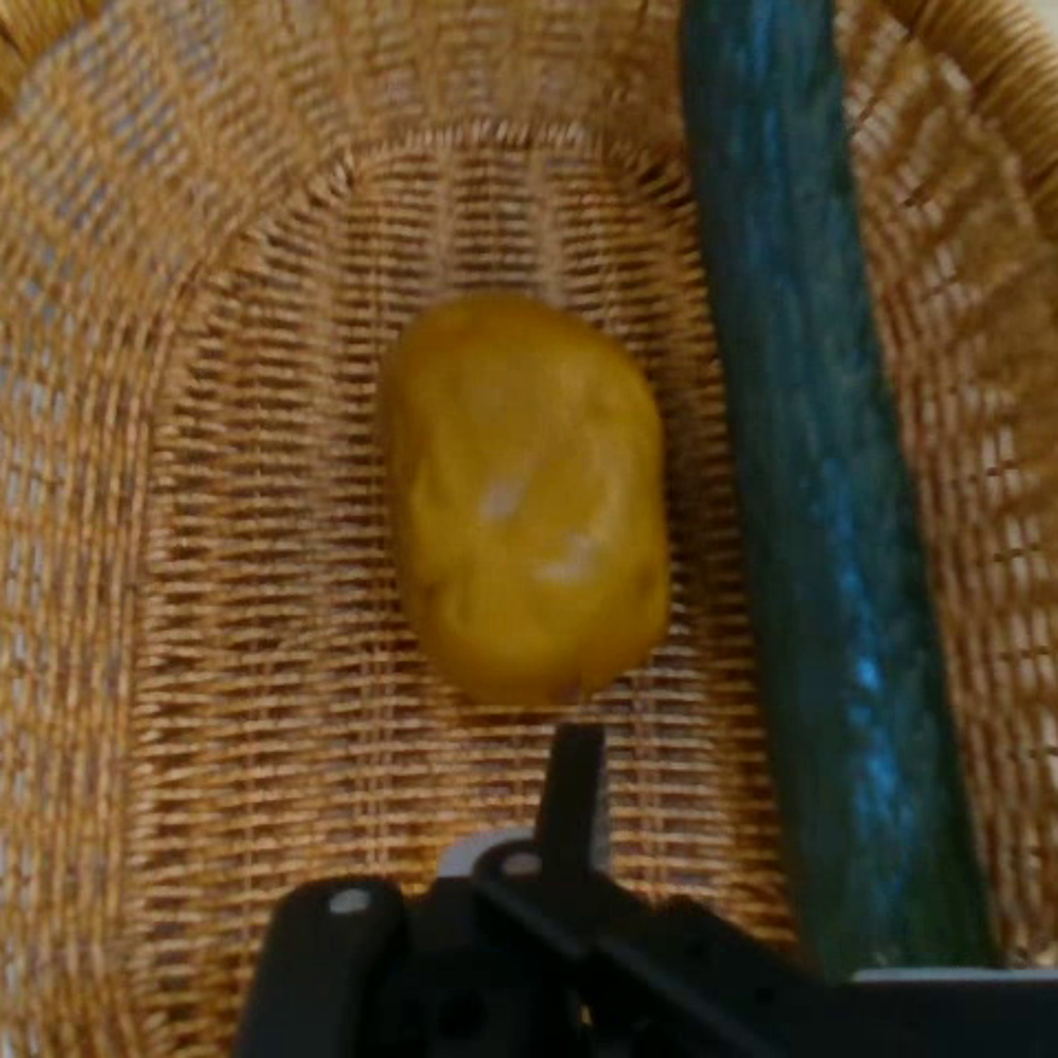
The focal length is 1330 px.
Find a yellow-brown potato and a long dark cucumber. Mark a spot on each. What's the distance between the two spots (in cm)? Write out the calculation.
Yellow-brown potato: at (527, 497), depth ~ 26.7 cm
Long dark cucumber: at (823, 505), depth ~ 27.0 cm
Gap across the image ~ 6.0 cm
Depth gap = 27.0 - 26.7 = 0.3 cm
Distance = sqrt(gap across the image**2 + depth gap**2) = sqrt(6.0**2 + 0.3**2) = 6.0 cm
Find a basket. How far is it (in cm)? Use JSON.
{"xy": [162, 662], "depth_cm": 30.5}
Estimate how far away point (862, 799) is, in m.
0.259
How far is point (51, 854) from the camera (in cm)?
28.2
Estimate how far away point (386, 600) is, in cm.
31.5
